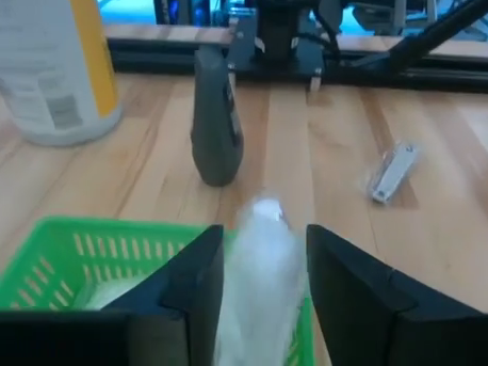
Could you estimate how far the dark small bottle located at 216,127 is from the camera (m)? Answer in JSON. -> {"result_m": 0.262}
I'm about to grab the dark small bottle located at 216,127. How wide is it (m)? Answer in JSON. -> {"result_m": 0.033}
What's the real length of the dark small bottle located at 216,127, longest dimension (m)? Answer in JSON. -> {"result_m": 0.114}
